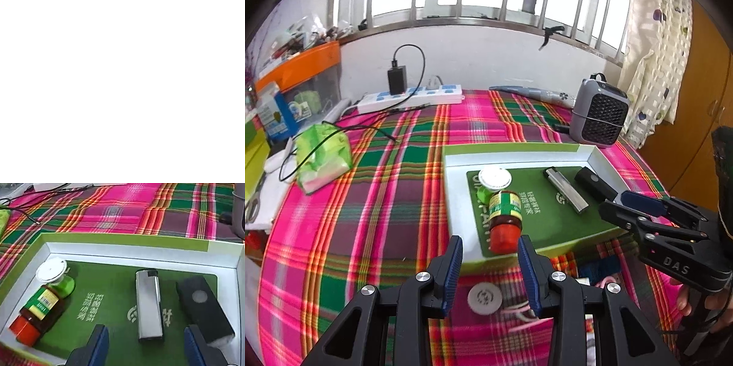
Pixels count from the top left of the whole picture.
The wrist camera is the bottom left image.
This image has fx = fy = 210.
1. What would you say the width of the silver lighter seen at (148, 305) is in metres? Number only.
0.021
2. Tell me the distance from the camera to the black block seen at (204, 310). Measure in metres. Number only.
0.158
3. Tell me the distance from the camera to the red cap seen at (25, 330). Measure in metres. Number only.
0.155
